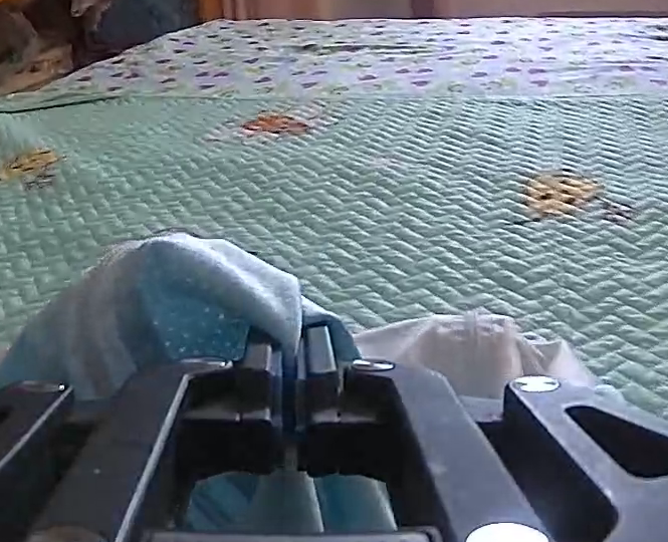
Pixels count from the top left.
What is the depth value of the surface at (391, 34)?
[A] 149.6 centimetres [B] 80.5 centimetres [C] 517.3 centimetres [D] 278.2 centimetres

[A]

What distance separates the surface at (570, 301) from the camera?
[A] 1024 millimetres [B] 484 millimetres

[B]

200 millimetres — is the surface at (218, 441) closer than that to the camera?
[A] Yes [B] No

[A]

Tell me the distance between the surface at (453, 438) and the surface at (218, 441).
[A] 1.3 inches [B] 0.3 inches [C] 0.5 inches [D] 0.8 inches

[A]

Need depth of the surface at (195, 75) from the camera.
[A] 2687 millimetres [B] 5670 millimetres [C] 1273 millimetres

[C]

